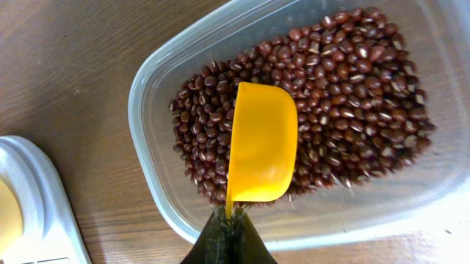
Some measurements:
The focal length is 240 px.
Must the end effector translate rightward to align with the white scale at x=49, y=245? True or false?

false

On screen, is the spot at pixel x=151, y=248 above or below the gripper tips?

below

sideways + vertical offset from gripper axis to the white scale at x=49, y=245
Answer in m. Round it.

0.22 left and 0.17 down

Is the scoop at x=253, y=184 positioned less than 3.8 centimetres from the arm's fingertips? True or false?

true

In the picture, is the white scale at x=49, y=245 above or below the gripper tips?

below

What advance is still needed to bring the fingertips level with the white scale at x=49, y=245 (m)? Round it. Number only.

0.12

